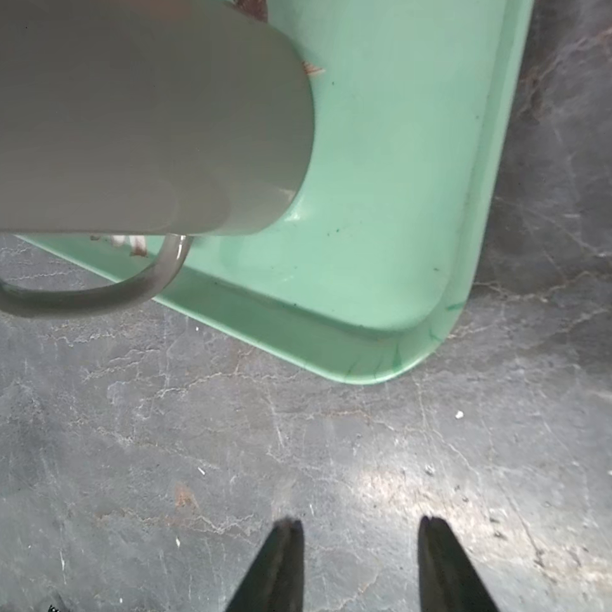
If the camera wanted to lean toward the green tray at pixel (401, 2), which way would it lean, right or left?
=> right
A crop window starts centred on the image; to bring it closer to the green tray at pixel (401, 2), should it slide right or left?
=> right
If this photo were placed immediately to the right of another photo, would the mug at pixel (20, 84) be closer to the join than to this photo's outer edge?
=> yes
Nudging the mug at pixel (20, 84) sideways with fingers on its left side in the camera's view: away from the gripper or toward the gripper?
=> toward the gripper
